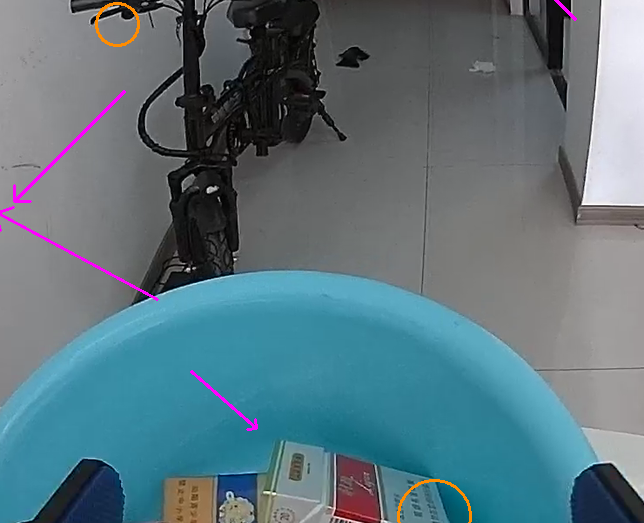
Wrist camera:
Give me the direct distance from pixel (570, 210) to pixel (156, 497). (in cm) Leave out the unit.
146.3

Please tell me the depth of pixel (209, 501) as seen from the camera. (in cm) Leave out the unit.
28.1

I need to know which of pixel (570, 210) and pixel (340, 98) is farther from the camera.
pixel (340, 98)

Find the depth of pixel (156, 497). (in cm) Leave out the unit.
29.3

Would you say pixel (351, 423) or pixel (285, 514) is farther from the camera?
pixel (351, 423)

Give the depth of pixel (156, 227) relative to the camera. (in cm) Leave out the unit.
161.4

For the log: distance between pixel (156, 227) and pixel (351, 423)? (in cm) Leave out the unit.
145.6

